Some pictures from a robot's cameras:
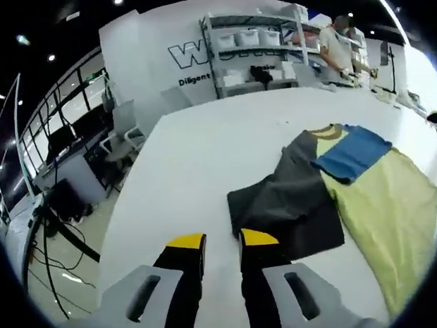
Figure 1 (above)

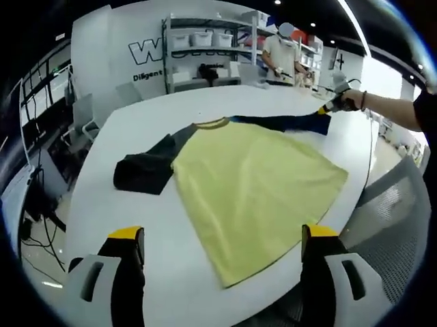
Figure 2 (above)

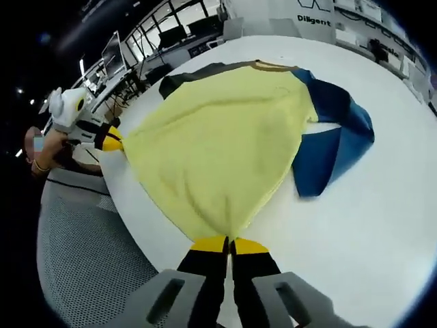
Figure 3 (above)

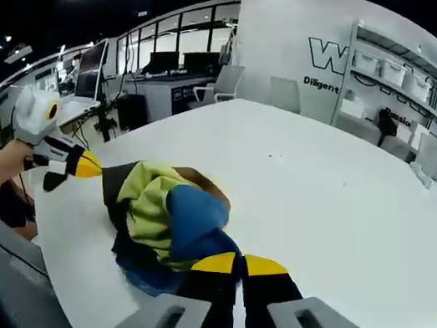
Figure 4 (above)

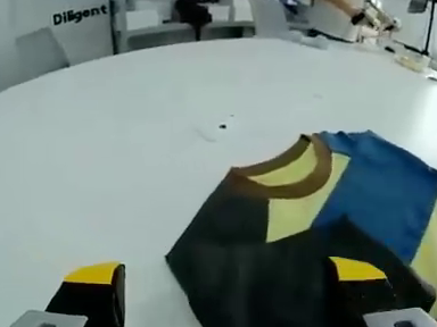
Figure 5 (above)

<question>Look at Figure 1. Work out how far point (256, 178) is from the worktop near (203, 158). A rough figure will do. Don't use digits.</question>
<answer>six inches</answer>
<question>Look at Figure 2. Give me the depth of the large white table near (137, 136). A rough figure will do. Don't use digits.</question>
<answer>eighteen inches</answer>
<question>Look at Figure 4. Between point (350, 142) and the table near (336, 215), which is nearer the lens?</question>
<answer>the table near (336, 215)</answer>
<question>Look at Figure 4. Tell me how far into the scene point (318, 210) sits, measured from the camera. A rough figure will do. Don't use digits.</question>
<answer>twelve inches</answer>
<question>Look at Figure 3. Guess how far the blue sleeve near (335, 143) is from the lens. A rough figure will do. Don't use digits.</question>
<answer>six inches</answer>
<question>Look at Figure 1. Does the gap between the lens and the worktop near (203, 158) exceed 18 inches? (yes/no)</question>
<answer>no</answer>
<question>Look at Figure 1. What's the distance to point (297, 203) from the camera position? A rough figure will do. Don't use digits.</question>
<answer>seven inches</answer>
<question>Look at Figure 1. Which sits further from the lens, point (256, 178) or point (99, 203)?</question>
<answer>point (99, 203)</answer>
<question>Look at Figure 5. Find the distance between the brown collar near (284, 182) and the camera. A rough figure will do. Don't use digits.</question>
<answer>nine inches</answer>
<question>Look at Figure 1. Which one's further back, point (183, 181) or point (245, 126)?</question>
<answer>point (245, 126)</answer>
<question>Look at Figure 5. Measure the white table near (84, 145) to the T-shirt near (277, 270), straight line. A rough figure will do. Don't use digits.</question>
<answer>eleven inches</answer>
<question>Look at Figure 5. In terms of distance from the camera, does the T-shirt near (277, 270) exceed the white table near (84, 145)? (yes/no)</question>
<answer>no</answer>
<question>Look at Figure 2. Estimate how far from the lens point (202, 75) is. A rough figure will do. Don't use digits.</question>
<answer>eighty-two inches</answer>
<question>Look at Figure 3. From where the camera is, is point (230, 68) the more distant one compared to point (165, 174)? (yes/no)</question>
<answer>yes</answer>
